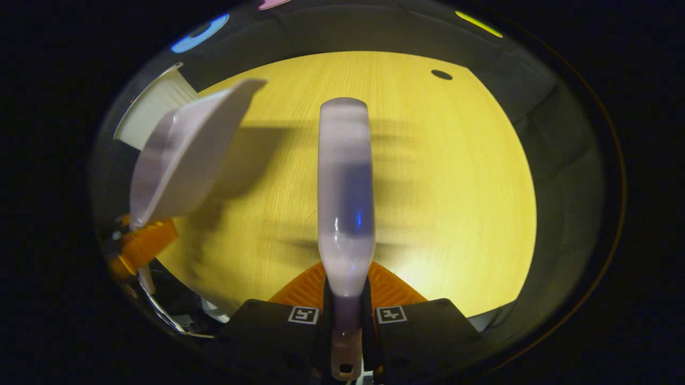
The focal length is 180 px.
Q1. Of the spot at pixel 323,121 and the spot at pixel 386,305, which has the smaller depth?
A1. spot at pixel 386,305

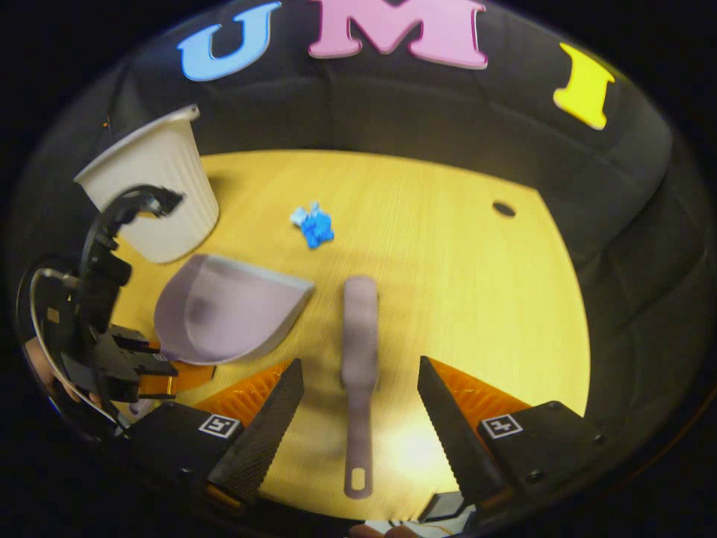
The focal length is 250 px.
Q2. Of the spot at pixel 240,237 and the spot at pixel 234,287, which has the smaller depth?
A2. spot at pixel 234,287

